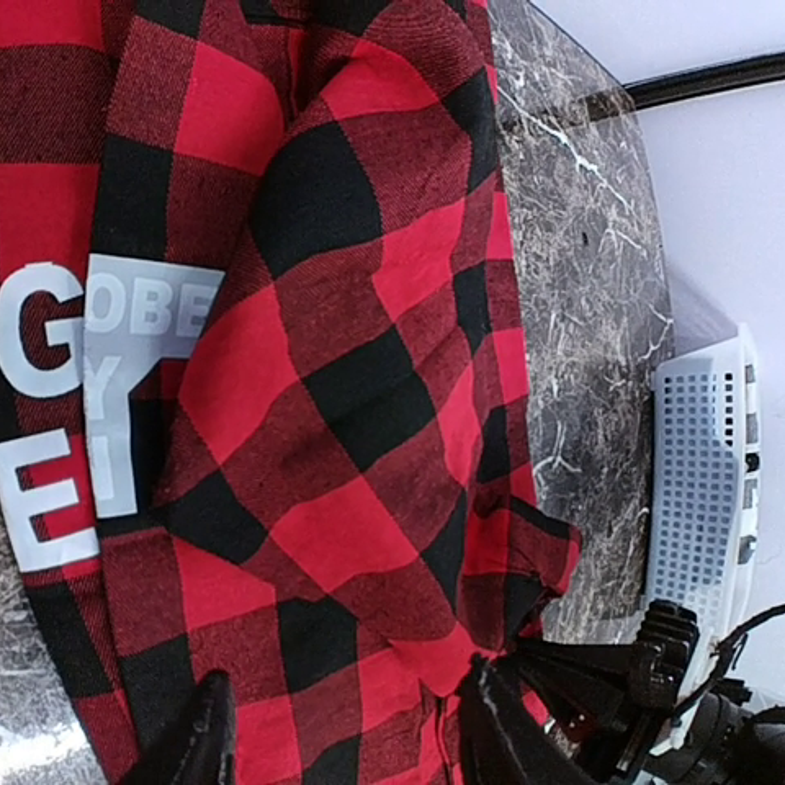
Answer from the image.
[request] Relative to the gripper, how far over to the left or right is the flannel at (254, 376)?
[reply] 1.0in to the left
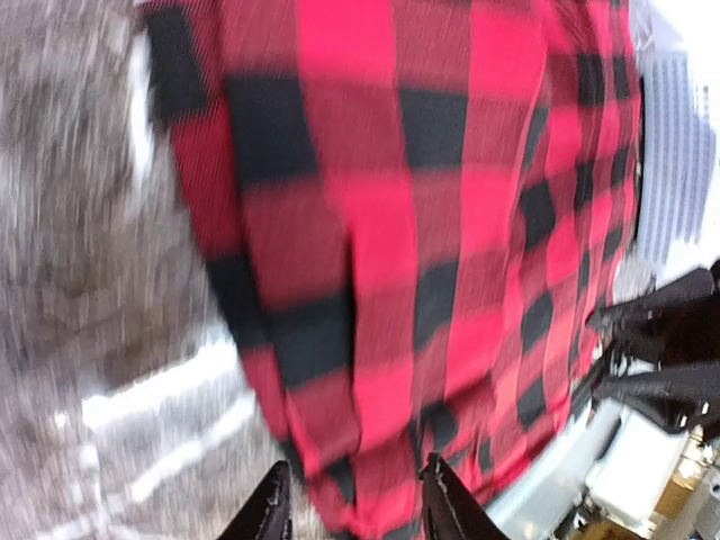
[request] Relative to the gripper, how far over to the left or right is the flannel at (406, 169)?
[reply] 0.7in to the right
